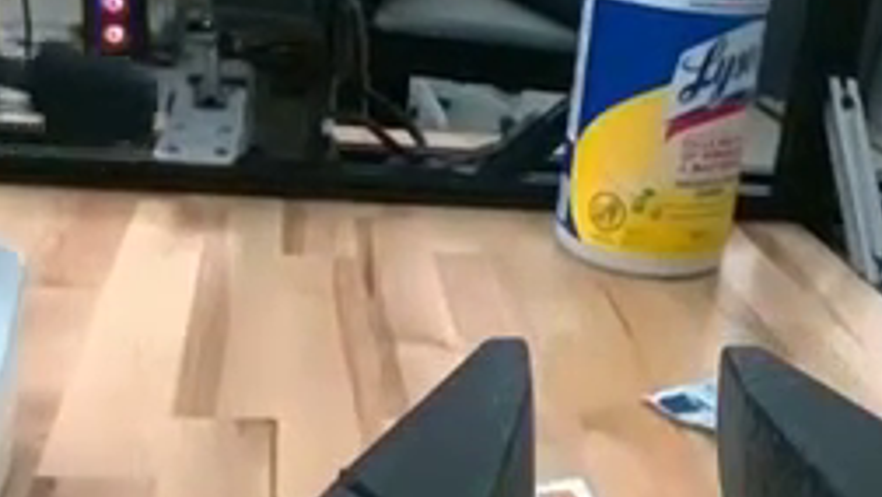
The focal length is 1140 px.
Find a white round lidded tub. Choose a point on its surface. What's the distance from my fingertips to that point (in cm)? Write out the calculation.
Where the fingertips would meet: pixel (635, 391), depth ≈ 11.0 cm
White round lidded tub: pixel (670, 78), depth ≈ 61.1 cm
Forward = object depth - fingertip depth = 61.1 - 11.0 = 50.1 cm
Right of the fingertips ≈ 6.5 cm
Down from the fingertips ≈ -8.0 cm
Total distance = sqrt(forward^2 + right^2 + down^2) = sqrt(50.1^2 + 6.5^2 + (-8.0)^2) = 51.1 cm
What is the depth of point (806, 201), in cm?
76.1
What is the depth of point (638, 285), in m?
0.63
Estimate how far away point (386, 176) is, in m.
0.70
